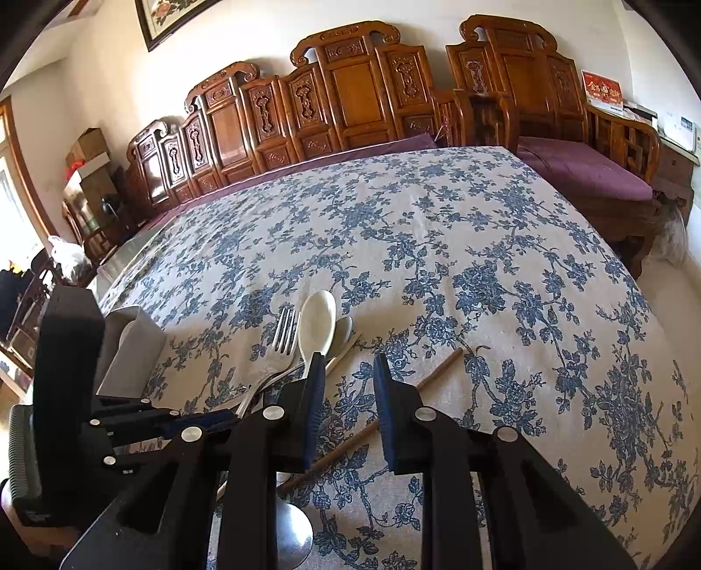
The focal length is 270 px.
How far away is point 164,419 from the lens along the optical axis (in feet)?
0.458

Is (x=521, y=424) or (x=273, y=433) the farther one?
(x=521, y=424)

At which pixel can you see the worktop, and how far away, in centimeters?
[482,246], 26.2 centimeters

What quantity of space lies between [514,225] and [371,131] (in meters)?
1.024

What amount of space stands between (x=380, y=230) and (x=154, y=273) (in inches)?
18.23

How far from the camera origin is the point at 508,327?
0.187m

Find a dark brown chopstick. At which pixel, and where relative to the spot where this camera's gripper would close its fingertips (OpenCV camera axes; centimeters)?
(439,368), offset (6.2, 1.4, 4.9)

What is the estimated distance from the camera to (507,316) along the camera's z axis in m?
0.194

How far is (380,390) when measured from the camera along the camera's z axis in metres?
0.098

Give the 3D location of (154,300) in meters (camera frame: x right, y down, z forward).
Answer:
(-0.331, 0.007, 0.371)

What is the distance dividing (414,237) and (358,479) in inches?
9.94

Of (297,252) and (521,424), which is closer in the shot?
(521,424)

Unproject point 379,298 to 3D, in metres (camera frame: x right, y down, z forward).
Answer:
(0.027, 0.003, 0.246)

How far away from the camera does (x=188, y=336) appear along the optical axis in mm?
278

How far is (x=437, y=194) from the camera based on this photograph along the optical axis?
1.206 feet

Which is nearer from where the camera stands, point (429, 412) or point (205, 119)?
point (429, 412)

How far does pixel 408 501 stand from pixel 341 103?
1.334 metres

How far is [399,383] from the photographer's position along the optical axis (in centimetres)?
10.0

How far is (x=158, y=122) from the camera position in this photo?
44.38 inches
